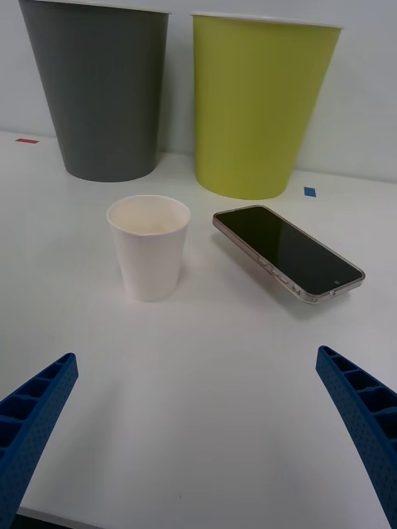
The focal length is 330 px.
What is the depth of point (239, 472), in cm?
19.7
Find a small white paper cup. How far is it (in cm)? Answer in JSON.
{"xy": [150, 246], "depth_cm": 26.1}
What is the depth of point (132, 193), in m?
0.502
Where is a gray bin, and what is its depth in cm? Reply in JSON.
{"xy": [102, 91], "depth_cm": 43.8}
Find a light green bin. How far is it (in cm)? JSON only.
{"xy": [255, 103], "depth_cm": 42.1}
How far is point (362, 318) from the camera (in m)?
0.314
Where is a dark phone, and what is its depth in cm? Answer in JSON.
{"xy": [288, 250], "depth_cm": 33.3}
